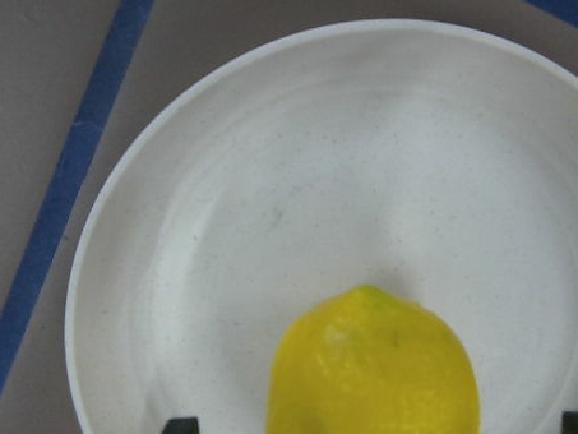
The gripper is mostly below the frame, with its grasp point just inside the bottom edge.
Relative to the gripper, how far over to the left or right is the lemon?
Left by 0.002 meters
